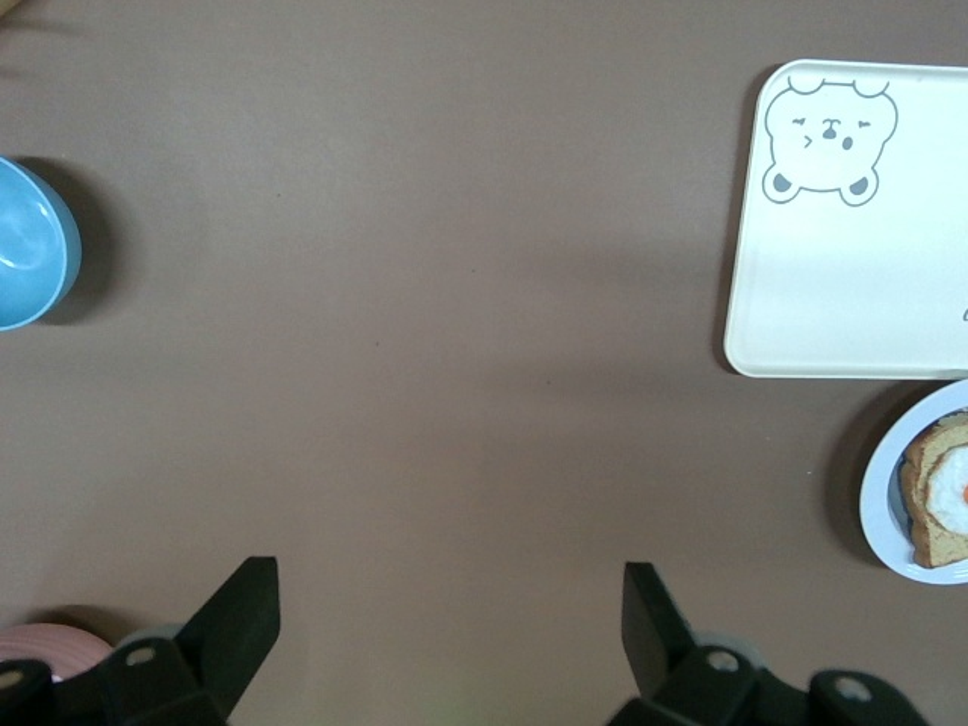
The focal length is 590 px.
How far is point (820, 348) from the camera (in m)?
0.542
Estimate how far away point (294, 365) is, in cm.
51.8
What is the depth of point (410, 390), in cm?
53.1
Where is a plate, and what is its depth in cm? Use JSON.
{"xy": [885, 521], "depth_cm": 56.7}
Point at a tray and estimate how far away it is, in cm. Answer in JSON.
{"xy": [852, 271], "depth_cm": 52.4}
